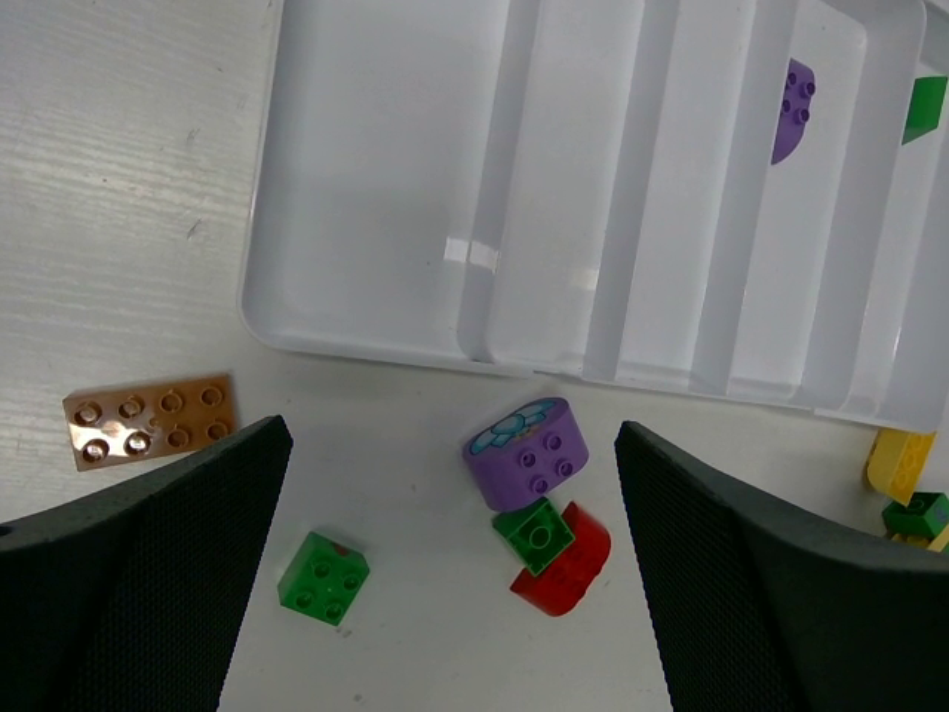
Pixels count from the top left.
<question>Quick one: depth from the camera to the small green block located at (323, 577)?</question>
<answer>10.7 inches.</answer>
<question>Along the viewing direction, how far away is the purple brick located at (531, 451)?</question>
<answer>11.1 inches.</answer>
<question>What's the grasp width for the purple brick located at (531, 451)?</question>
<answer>2.3 inches.</answer>
